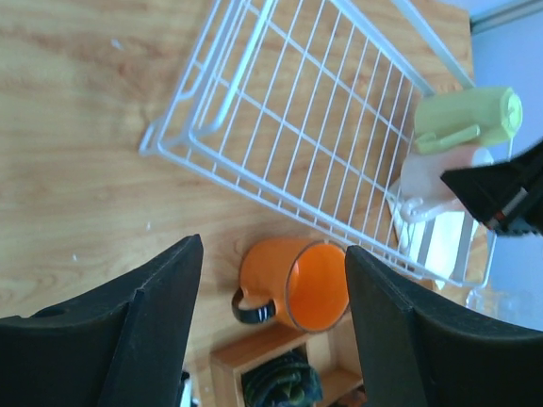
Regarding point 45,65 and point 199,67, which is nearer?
point 45,65

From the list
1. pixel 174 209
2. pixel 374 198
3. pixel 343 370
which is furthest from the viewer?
pixel 374 198

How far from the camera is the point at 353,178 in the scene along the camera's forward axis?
50.4cm

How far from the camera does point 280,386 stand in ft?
1.13

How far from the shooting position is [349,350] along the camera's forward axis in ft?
1.47

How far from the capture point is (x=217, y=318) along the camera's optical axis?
375mm

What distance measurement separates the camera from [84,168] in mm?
302

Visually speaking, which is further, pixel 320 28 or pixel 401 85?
pixel 401 85

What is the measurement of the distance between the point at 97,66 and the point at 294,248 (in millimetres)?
233

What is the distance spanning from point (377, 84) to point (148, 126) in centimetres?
35.1

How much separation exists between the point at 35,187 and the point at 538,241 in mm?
852

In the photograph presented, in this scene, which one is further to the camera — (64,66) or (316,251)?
(316,251)

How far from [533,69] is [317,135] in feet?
1.75

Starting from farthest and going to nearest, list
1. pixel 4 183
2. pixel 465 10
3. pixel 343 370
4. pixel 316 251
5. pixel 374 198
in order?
pixel 465 10
pixel 374 198
pixel 343 370
pixel 316 251
pixel 4 183

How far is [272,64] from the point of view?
421 mm

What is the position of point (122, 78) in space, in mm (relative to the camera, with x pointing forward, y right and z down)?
(321, -131, -109)

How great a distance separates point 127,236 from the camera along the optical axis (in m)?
0.32

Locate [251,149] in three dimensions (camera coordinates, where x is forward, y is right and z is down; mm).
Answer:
(403, -22, -59)

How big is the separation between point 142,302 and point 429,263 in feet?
1.91

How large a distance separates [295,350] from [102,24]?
0.36 metres

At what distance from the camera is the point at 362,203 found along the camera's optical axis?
1.686ft

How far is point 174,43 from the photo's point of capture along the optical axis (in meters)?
0.35

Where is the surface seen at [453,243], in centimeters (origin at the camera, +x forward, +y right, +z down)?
(63.3, 31.7, 7.0)
